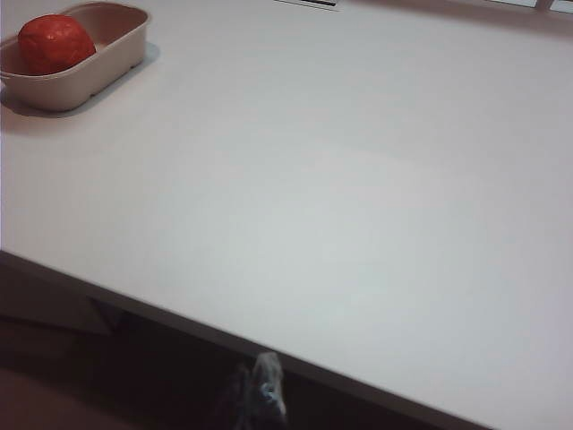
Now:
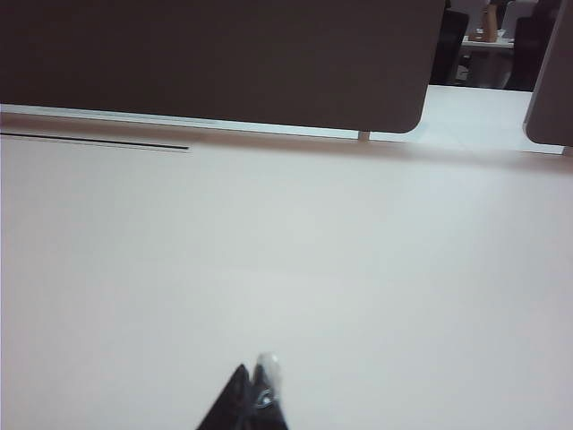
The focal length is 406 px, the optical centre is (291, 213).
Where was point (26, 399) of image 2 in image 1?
[211, 250]
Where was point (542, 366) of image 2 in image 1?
out of view
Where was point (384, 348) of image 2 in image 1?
[539, 268]
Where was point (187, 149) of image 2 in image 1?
[334, 5]
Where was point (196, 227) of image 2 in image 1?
[345, 105]
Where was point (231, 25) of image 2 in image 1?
out of view
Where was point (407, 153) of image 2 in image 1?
out of view
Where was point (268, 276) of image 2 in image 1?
[419, 170]
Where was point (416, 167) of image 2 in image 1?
out of view
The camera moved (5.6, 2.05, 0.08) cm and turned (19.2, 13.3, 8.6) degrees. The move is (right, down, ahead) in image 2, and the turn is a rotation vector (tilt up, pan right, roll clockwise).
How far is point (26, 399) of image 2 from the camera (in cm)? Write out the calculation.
In image 1: (211, 250)
Lens distortion: small
With the camera's turn undone = (211, 250) rotated by (-19.2, -13.3, -8.6) degrees = (111, 429)
Parallax in x = 111 - 26 = 85 px
Pixels from centre = 111 - 291 = -180 px
Depth = (focal length · move right - pixels from centre · move ahead) / parallax = (406 · 5.6 - (-180) · 0.08) / 85 = (2273.6 - (-14.4)) / 85 = 2288 / 85 = 26.9 cm
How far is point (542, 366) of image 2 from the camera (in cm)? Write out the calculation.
In image 1: out of view, so can't triangulate
Depth ≈ 32.2 cm
